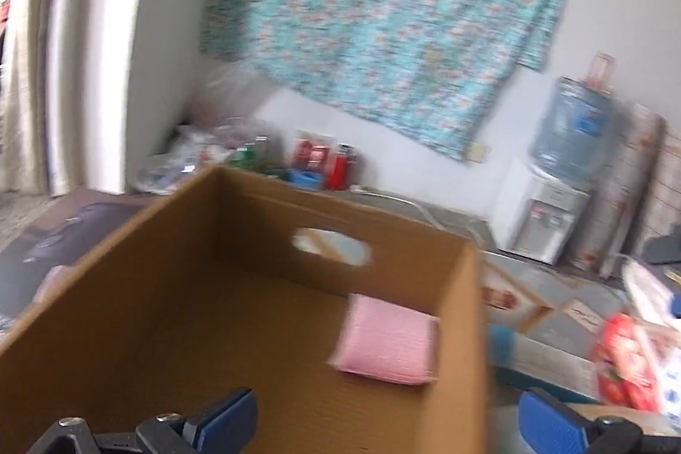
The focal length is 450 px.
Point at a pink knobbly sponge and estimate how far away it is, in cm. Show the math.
Position in the image: (385, 340)
Opposite edges: (341, 330), (434, 352)
Span in pixels = sqrt((434 - 341)^2 + (352 - 330)^2) = 96 px
Actual span: about 8.5 cm
Depth = focal length * actual span / span in pixels = 450 * 8.5 / 96 = 39.8 cm
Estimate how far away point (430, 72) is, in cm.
156.0
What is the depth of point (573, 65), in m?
1.50
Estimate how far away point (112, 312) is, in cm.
29.4
